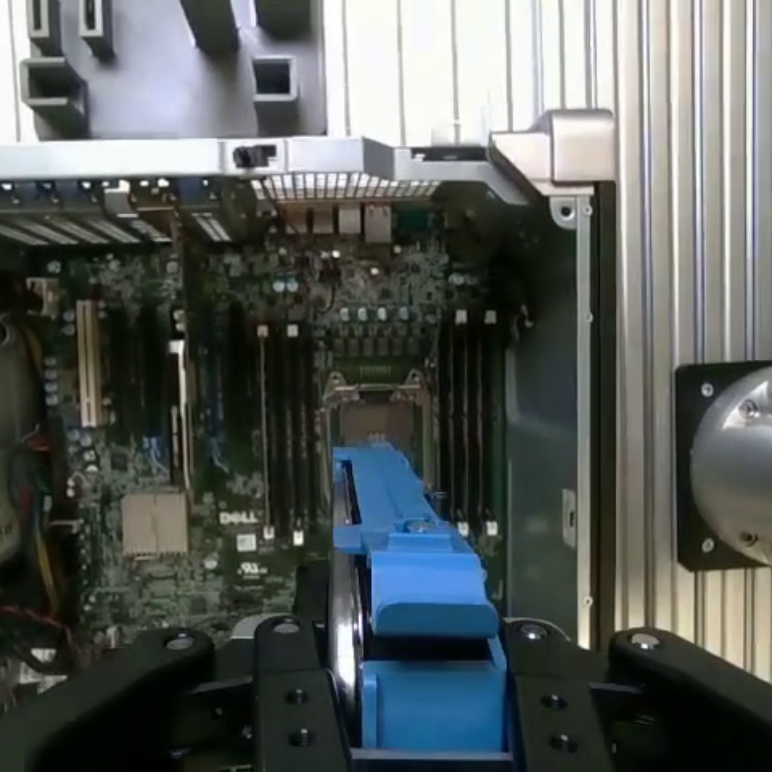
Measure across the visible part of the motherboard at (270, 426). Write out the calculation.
Actual size ≈ 31.9 cm
Endpoints: (56, 453), (504, 397)
Size in the image = √((504 - 56)² + (453 - 397)²) = 451 px
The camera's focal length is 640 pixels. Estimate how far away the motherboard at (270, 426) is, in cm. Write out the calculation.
Distance from the camera = focal length × actual size / size in the image = 640 × 31.9 / 451 = 45.3 cm
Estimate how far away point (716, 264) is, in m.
0.48
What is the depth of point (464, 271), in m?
0.45
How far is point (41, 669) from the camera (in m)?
0.40
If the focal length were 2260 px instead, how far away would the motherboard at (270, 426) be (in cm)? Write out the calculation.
Distance from the camera = focal length × actual size / size in the image = 2260 × 31.9 / 451 = 159.9 cm
